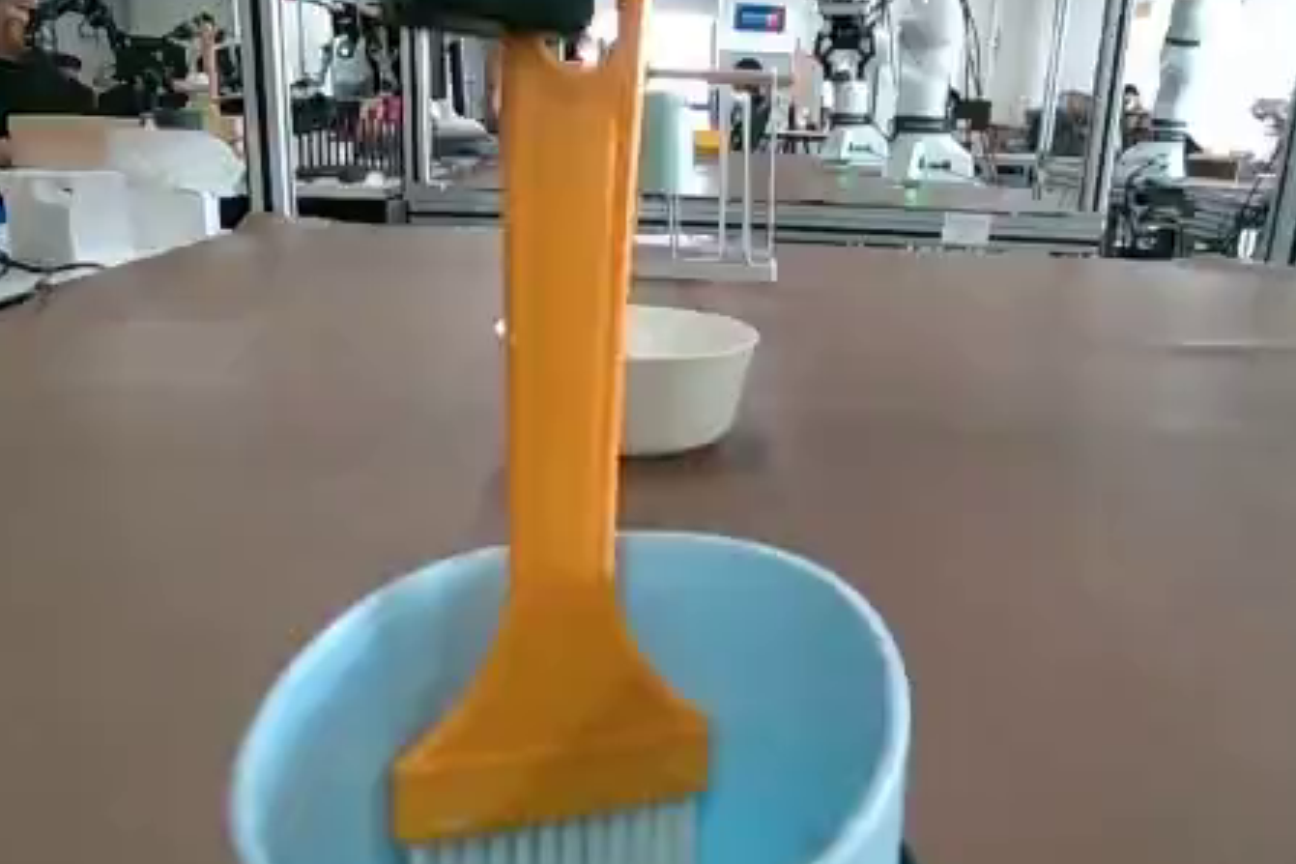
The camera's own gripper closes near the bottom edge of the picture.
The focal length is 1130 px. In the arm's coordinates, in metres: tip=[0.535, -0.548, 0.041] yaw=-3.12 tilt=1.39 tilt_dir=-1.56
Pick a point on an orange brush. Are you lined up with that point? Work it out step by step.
Orange brush: at (561, 532)
Where the gripper would land, going straight down: (630, 847)
Error right in the image ~ -0.006 m
Error up in the image ~ -0.020 m (measured in the arm's xy plane; from this camera angle, the point appears above the landing spot)
Image right, in the arm's axes = (cos(yaw), sin(yaw)) = (cos(-3.12), sin(-3.12)) = (-1.000, -0.022)
Image up, in the arm's axes = (-sin(yaw), cos(yaw)) = (0.022, -1.000)
Move = error right * image right + error up * image up = -0.006 * (-1.000, -0.022) + (-0.020) * (0.022, -1.000) = (0.006, 0.020) m
Target = tip + move = (0.535, -0.548) + (0.006, 0.020) = (0.541, -0.528) m
Distance to move = sqrt(0.006**2 + 0.020**2) = 0.021 m
Lined up (within 0.02 m)? 0.021 >= 0.02, so no
